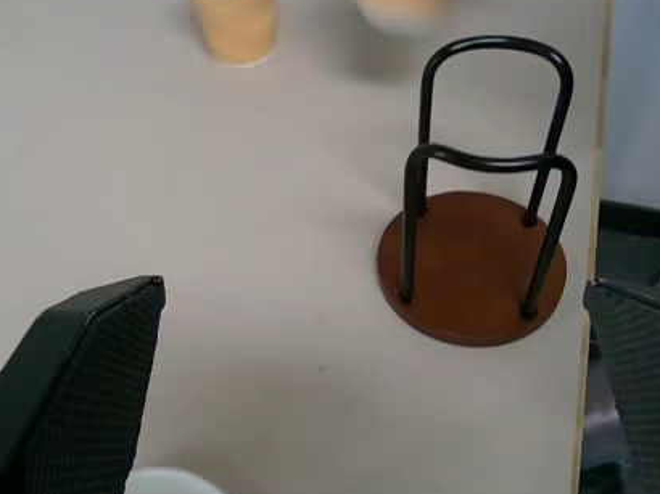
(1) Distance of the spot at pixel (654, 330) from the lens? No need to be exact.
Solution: 9 centimetres
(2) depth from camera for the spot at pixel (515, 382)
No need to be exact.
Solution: 32 centimetres
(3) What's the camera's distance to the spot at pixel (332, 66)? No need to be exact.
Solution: 48 centimetres
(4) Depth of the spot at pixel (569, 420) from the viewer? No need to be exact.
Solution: 31 centimetres
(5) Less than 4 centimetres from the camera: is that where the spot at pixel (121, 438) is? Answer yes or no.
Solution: no
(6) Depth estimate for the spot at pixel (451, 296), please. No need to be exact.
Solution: 34 centimetres
